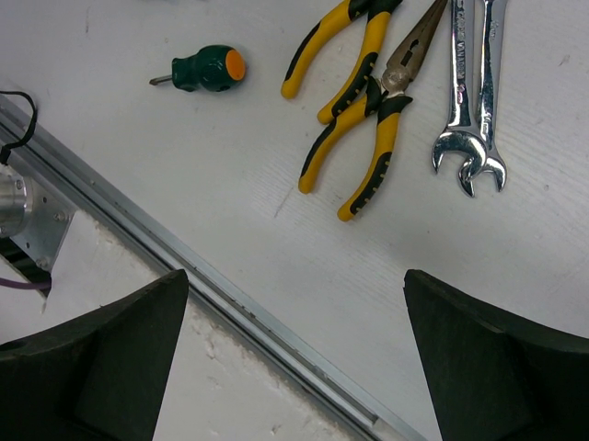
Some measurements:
Give me the depth of point (473, 131).
~23.2 centimetres
Give me the depth of point (423, 176).
~25.3 centimetres
Give me the depth of point (262, 390).
~31.0 centimetres
Give me the depth of point (243, 356).
~31.4 centimetres
Give me the depth of point (401, 415).
~27.7 centimetres
Give me the depth of point (41, 382).
~6.5 centimetres
Along the viewing direction, how far away is point (55, 30)?
~35.7 centimetres
